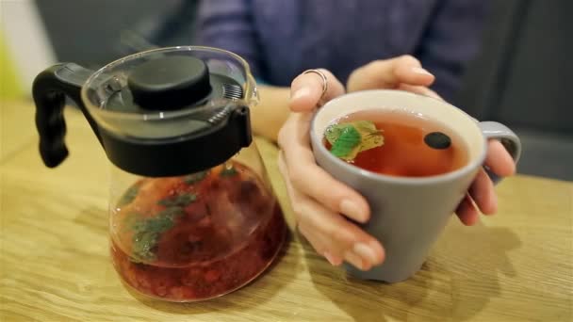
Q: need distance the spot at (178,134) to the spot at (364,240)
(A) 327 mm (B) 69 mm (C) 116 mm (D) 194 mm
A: C
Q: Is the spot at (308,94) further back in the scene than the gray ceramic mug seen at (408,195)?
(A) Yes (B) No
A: A
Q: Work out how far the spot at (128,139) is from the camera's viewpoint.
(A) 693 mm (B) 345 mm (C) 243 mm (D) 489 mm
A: B
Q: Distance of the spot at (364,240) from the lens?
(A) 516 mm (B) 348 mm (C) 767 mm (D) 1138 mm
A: B
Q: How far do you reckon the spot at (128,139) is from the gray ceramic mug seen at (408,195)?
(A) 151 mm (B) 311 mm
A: A
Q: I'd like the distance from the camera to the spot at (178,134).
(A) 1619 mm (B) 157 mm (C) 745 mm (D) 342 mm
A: D
